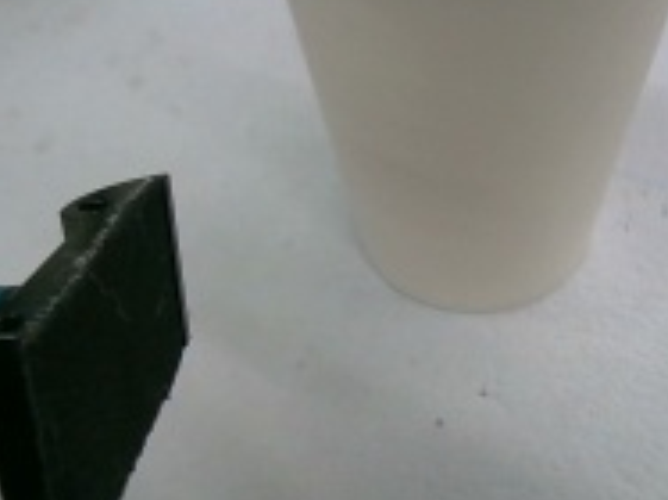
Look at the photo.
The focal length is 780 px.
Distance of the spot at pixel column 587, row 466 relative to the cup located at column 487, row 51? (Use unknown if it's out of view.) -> About 3.1 inches apart.
